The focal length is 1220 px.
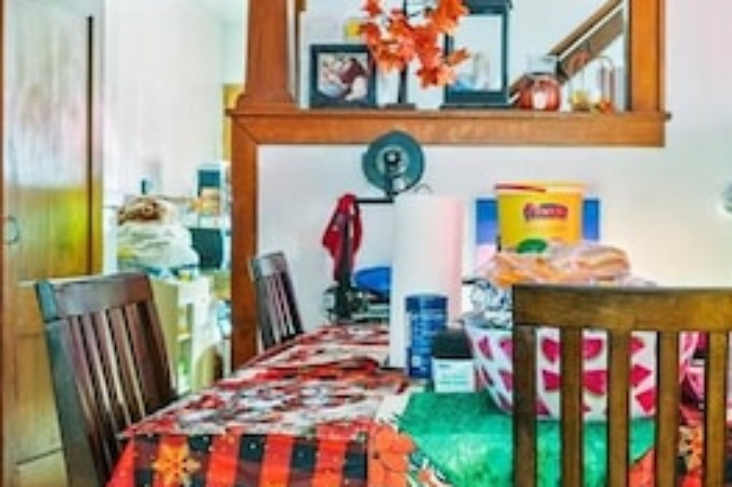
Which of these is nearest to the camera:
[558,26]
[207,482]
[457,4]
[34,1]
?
[207,482]

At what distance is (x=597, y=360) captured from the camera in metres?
1.35

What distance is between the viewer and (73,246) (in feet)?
17.5

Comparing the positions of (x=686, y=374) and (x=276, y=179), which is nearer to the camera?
(x=686, y=374)

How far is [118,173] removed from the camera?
24.4ft

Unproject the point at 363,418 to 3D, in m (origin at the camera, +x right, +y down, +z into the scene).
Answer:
(0.00, 0.21, 1.46)

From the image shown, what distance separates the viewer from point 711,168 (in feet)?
13.4

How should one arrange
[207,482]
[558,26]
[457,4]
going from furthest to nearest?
[558,26] → [457,4] → [207,482]

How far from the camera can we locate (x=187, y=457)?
140cm

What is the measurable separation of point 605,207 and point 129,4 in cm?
455

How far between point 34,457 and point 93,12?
190cm

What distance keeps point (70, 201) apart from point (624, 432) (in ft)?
14.3

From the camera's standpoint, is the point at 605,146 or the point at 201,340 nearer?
the point at 605,146

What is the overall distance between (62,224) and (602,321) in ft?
14.0

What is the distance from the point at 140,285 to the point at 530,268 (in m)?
0.62

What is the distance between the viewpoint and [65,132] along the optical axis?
5278 millimetres

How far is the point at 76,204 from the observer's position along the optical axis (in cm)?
537

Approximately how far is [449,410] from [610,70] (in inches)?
116

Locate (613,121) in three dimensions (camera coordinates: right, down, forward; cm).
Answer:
(83, -41, 405)

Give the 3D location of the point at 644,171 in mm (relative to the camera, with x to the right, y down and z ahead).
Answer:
(939, -245, 4085)

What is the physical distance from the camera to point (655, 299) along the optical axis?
122 cm

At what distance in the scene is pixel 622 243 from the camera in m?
4.08

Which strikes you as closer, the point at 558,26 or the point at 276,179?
the point at 276,179
